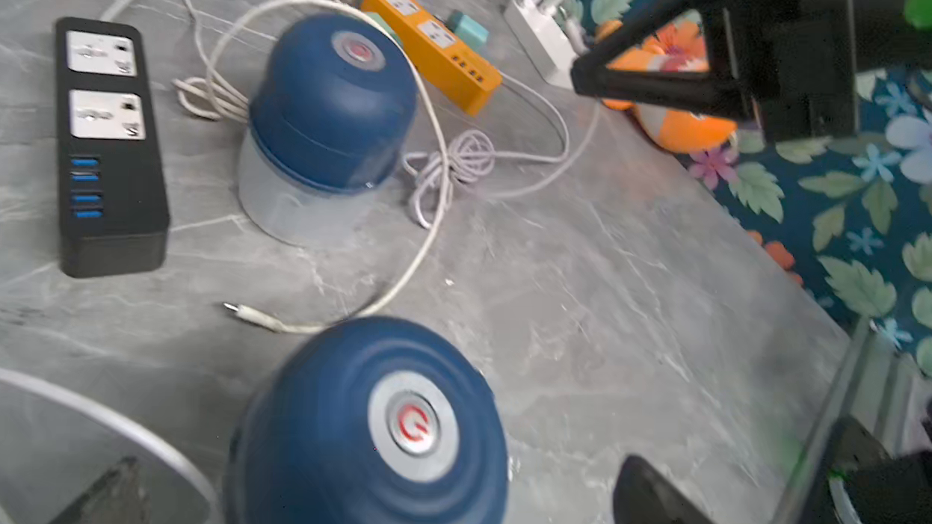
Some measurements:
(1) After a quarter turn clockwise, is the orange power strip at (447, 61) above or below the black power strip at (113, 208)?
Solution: Below.
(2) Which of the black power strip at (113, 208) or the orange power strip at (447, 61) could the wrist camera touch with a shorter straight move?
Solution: The black power strip.
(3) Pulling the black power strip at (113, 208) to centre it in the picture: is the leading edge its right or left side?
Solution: Right.
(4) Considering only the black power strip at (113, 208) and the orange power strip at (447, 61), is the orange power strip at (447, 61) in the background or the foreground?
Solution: The background.
